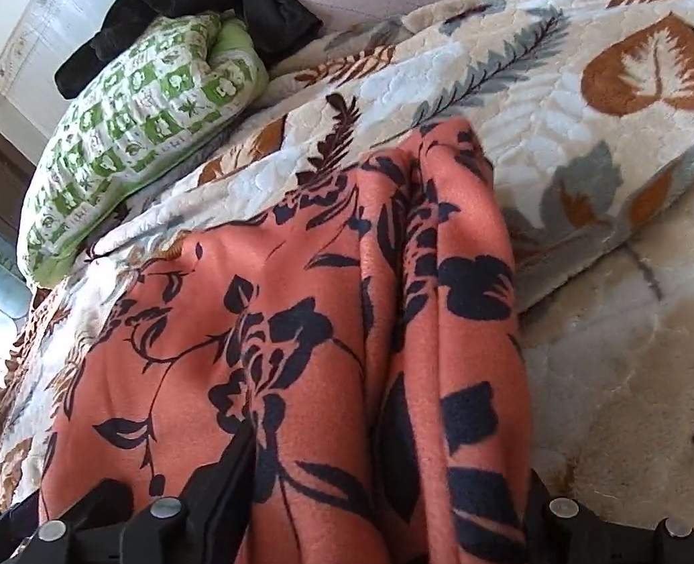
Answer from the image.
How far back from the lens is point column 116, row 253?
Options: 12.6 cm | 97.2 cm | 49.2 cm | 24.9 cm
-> 49.2 cm
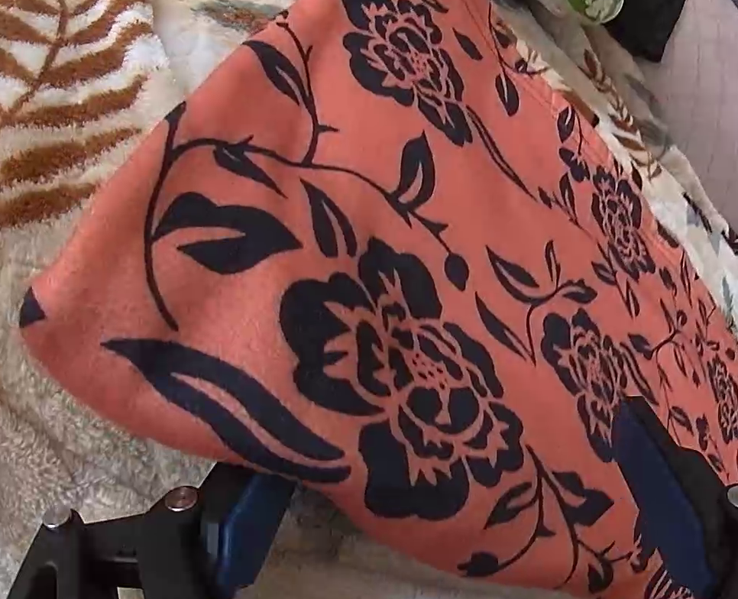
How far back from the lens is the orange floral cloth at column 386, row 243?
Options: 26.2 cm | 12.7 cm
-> 12.7 cm
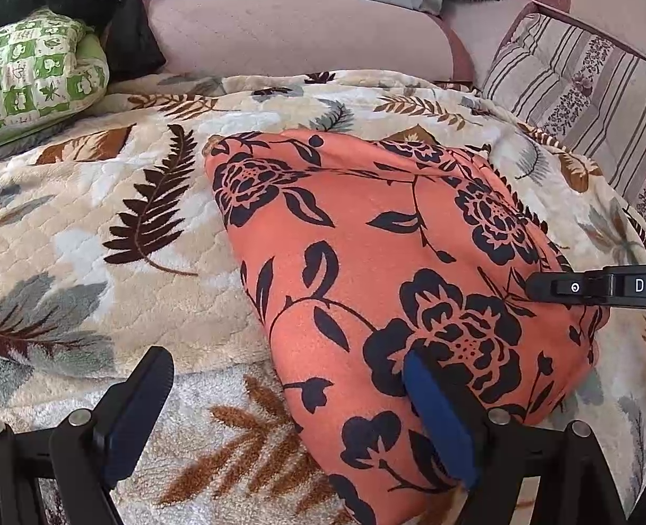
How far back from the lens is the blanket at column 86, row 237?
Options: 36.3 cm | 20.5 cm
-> 20.5 cm
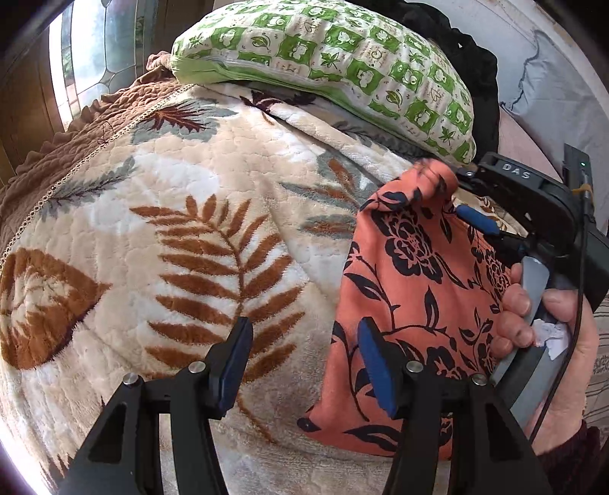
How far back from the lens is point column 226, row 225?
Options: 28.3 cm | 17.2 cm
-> 17.2 cm
